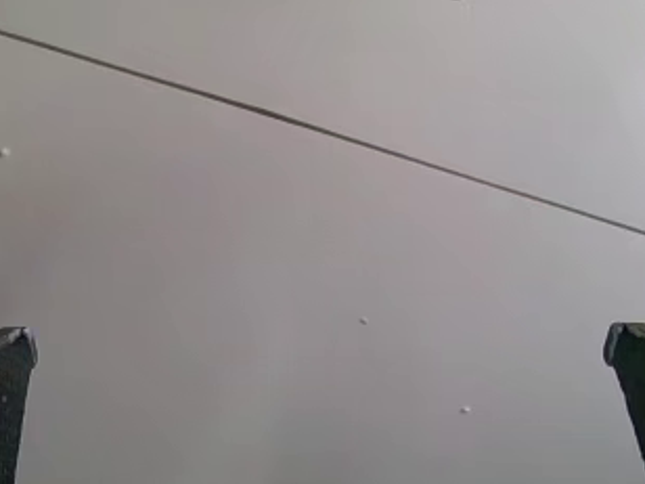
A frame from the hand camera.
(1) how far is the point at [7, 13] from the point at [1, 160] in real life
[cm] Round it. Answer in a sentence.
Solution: The real-world distance between the point at [1, 160] and the point at [7, 13] is approximately 6 centimeters.
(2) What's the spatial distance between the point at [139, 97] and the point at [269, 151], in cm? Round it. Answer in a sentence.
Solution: The point at [139, 97] and the point at [269, 151] sit about 4 centimeters from each other.
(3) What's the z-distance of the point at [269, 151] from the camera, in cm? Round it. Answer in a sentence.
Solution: The camera's distance to the point at [269, 151] comes out to 23 centimeters.
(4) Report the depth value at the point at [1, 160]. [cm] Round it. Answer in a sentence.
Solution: Along the camera's viewing axis, the point at [1, 160] is 21 centimeters out.
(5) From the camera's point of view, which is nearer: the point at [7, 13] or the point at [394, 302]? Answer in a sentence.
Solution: Comparing the point at [7, 13] and the point at [394, 302], the smaller distance from the camera belongs to the point at [394, 302].
